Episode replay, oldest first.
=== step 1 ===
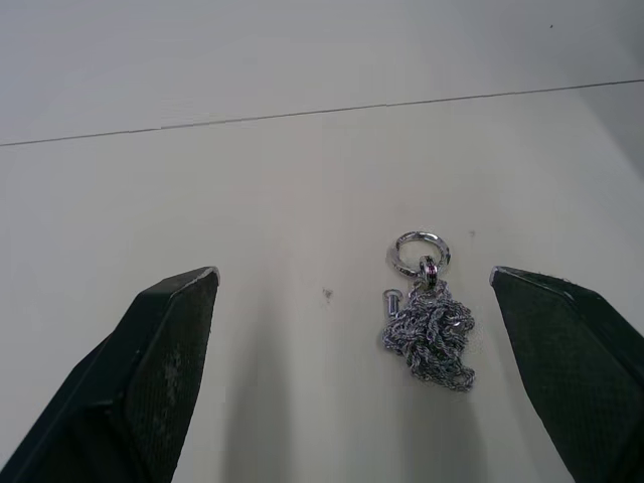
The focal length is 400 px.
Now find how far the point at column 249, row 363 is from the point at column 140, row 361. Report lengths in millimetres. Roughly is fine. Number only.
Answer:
71
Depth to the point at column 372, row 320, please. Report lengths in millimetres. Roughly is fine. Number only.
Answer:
133
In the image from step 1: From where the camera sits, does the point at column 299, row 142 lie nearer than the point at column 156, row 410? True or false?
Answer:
False
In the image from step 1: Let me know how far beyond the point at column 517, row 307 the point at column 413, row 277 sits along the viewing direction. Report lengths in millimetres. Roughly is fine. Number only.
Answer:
51
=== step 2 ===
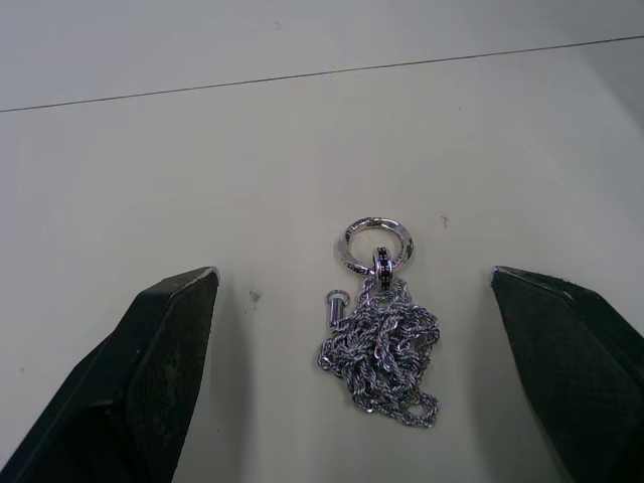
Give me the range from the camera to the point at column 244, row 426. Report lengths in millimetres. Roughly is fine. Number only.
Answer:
92
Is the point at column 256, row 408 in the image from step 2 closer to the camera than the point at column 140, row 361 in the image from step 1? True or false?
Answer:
False
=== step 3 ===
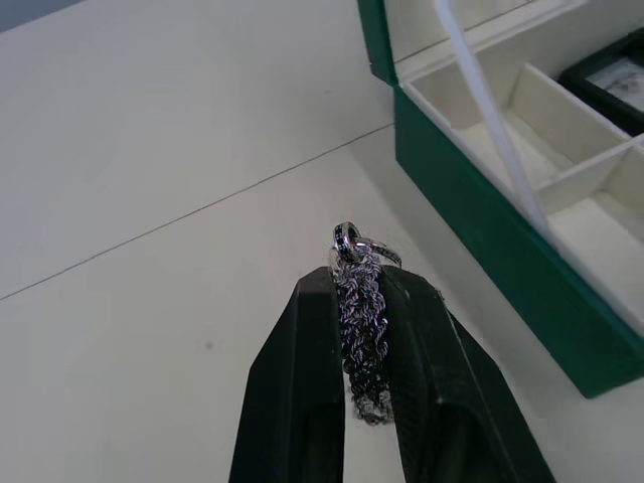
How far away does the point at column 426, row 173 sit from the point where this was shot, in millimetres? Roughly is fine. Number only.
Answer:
223
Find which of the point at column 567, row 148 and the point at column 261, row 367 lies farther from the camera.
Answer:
point at column 567, row 148
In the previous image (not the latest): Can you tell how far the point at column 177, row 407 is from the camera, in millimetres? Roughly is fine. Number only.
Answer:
72
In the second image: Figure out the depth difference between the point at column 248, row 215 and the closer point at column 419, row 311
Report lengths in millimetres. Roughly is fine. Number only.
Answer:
25
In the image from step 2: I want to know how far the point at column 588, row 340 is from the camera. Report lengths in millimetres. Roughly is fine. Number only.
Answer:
65
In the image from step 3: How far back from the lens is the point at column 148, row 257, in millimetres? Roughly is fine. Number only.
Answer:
266
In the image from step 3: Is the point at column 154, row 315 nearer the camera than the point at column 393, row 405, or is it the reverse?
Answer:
point at column 393, row 405
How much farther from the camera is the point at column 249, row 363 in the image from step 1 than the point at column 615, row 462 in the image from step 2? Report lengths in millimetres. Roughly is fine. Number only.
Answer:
68
